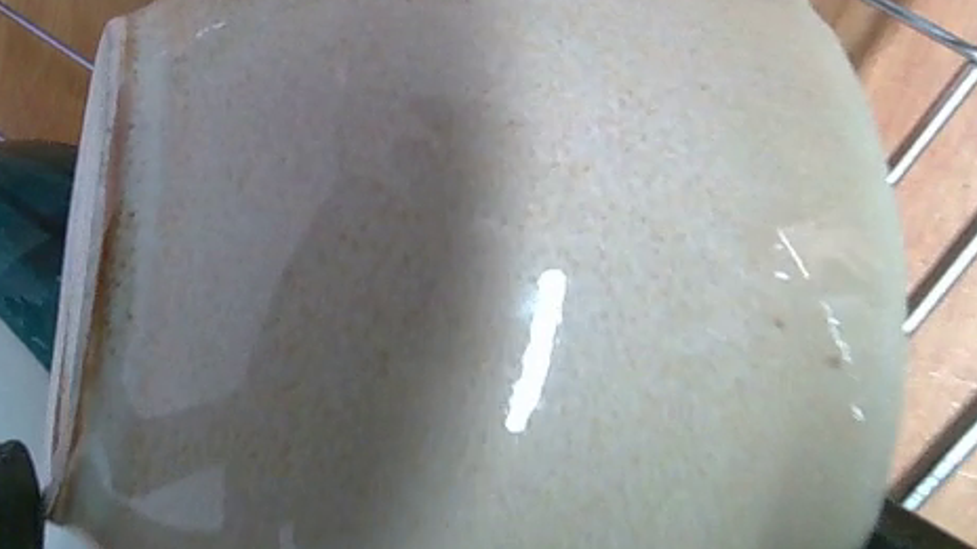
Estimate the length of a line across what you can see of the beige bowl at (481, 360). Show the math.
Physical size ≈ 7.7 cm
Edges: (66, 287), (902, 313)
Size in pixels = sqrt((902 - 66)^2 + (313 - 287)^2) = 836 px
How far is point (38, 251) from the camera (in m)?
0.154
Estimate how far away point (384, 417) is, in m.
0.068
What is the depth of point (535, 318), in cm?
6.7
